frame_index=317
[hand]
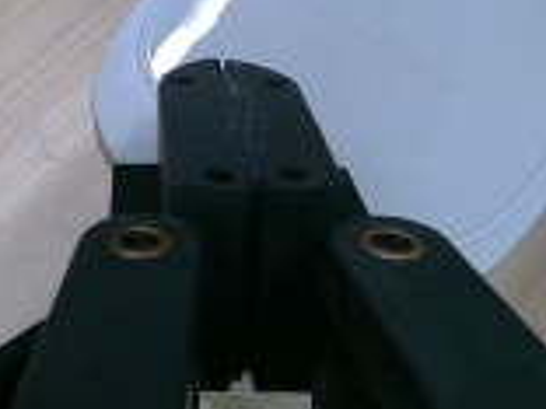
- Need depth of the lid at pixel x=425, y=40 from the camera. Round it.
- 5 in
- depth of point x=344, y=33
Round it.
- 5 in
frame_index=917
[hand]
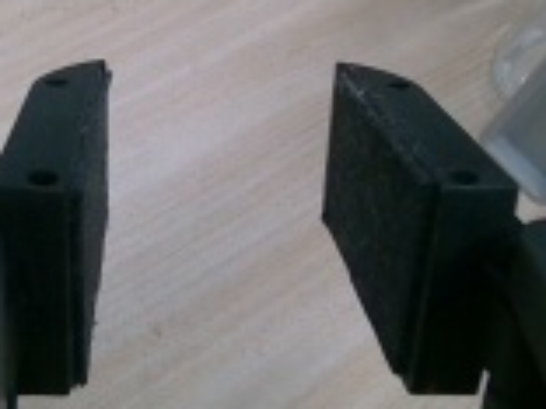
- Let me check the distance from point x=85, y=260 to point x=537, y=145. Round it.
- 5 in
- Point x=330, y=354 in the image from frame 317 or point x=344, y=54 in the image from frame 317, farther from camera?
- point x=344, y=54 in the image from frame 317
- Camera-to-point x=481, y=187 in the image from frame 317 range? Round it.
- 4 in
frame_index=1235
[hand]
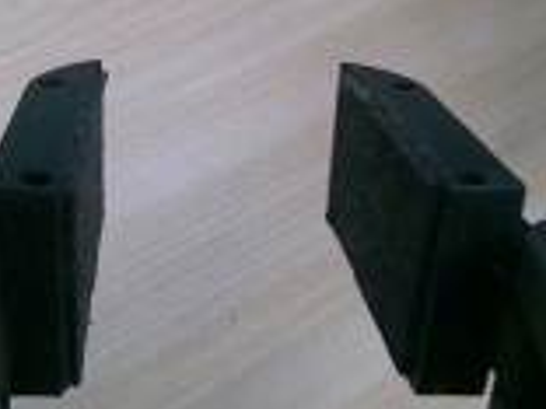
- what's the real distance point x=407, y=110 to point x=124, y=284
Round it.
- 3 in
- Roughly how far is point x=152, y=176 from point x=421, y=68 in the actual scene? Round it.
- 3 in
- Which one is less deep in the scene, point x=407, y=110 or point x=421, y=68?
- point x=407, y=110
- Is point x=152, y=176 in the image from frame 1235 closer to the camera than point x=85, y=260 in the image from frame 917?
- no
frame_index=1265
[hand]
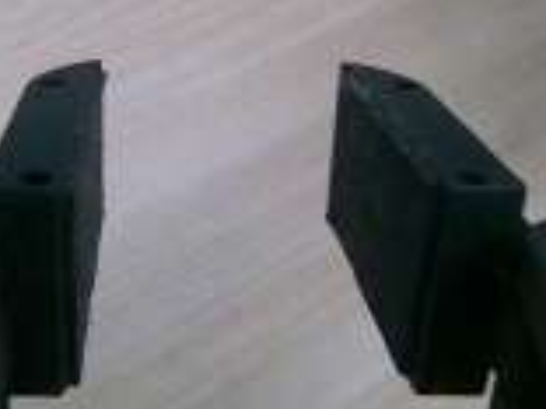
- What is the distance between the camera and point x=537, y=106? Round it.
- 9 in
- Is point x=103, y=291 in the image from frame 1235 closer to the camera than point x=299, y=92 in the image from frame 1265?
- yes
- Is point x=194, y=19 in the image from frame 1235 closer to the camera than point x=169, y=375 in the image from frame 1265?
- no
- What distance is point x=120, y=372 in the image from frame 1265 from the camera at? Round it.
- 6 in
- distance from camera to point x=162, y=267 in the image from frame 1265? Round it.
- 6 in
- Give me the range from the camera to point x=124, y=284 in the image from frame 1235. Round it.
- 6 in
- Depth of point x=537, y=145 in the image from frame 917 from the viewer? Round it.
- 7 in
